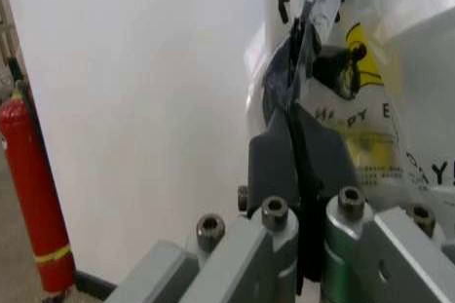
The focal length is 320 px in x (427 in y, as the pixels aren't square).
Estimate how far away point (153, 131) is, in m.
0.625
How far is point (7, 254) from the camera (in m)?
1.107
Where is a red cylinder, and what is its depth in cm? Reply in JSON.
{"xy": [35, 186], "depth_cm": 84.7}
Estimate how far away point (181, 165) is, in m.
0.610
